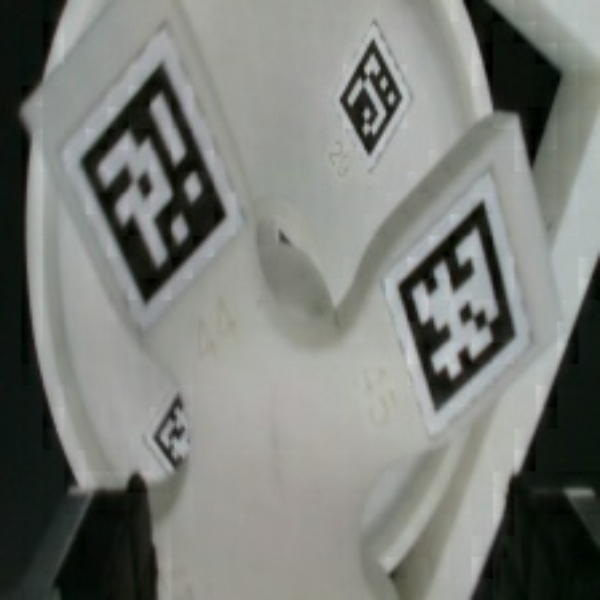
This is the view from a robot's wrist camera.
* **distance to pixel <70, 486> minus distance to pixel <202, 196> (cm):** 12.4
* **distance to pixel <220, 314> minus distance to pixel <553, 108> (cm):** -10.7
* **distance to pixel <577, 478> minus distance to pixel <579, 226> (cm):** 5.2
